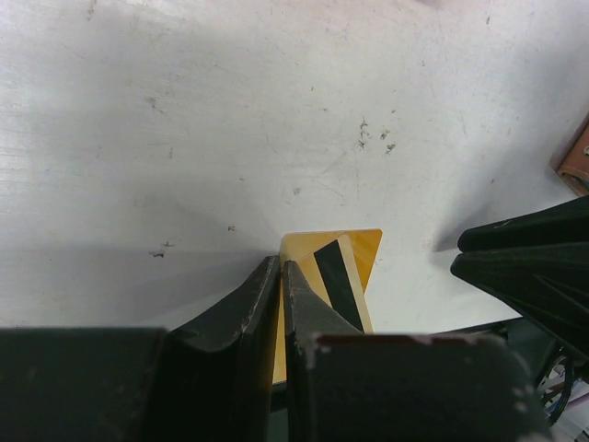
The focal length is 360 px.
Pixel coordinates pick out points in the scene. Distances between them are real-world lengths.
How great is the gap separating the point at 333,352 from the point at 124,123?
97 millimetres

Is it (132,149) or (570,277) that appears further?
(570,277)

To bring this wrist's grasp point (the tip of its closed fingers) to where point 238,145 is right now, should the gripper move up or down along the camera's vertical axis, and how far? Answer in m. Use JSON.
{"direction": "up", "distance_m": 0.044}

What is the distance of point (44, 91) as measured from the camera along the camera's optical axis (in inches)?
3.63

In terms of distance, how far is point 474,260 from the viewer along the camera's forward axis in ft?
0.59

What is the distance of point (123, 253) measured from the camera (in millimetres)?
120

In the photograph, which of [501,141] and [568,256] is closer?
[568,256]

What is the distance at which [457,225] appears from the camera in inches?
7.92

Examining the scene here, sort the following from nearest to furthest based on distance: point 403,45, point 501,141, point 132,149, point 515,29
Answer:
point 132,149, point 403,45, point 515,29, point 501,141

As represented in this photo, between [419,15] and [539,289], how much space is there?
0.13 metres

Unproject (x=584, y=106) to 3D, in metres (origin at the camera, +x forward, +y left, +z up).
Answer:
(0.207, -0.169, 0.069)

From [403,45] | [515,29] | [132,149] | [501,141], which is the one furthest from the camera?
[501,141]

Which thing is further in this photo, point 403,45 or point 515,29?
point 515,29

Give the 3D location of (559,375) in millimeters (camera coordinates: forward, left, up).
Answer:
(380, -283, -159)

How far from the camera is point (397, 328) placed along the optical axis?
0.22 m

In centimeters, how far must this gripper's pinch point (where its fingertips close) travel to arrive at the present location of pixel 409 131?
8.0

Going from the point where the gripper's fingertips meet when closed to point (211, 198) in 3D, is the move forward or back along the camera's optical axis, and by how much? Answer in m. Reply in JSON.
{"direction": "back", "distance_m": 0.023}

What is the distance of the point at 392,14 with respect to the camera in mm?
128

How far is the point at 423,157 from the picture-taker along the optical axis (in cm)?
16.6

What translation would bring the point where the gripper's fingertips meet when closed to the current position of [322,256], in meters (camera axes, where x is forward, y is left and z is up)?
(0.013, -0.018, 0.003)

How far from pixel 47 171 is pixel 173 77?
0.04 metres

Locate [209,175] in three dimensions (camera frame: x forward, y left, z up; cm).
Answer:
(12.2, 2.8, 1.7)

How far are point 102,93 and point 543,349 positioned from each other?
0.42m

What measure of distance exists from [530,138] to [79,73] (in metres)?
0.21

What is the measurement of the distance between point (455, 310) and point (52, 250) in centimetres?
23.0

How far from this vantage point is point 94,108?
99 mm

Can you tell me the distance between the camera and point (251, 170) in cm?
12.9
